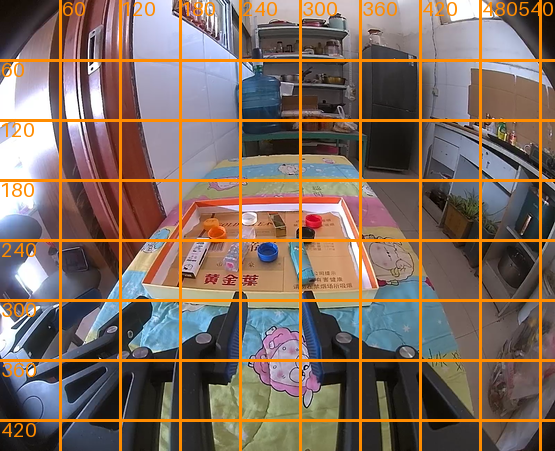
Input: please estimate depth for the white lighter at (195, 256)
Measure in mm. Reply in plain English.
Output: Its depth is about 308 mm.
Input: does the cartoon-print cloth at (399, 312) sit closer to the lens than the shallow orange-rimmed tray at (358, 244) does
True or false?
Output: true
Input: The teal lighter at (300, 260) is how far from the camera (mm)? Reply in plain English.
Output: It's about 289 mm away.
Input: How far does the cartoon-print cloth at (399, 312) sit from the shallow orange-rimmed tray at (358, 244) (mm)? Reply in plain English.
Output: Estimated: 117 mm.
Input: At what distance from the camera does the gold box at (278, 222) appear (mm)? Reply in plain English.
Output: Its depth is about 353 mm.
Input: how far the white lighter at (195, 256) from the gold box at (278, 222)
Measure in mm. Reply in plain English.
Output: That's roughly 145 mm.
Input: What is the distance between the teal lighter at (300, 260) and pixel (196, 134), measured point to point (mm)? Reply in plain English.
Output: About 566 mm apart.
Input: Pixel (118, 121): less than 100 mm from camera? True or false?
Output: false
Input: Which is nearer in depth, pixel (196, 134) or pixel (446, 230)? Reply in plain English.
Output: Pixel (196, 134) is in front.
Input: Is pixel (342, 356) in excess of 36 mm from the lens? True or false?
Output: true
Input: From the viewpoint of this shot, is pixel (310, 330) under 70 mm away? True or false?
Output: false
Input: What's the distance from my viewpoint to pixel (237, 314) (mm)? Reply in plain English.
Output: Somewhere near 97 mm.
